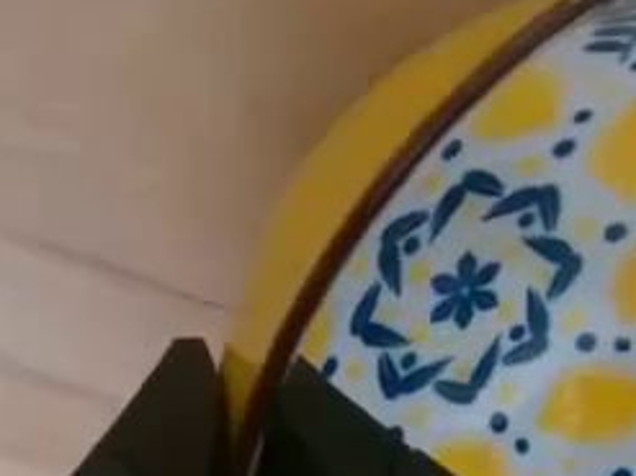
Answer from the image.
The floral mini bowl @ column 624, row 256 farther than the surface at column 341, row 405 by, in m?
0.069 m.
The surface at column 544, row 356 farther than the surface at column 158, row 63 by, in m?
0.036 m.
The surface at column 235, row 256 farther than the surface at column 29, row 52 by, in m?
0.028 m.
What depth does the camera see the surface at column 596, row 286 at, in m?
0.151 m.
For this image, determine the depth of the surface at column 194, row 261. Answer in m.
0.139 m.
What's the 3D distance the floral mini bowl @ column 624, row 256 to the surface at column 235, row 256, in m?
0.065 m.
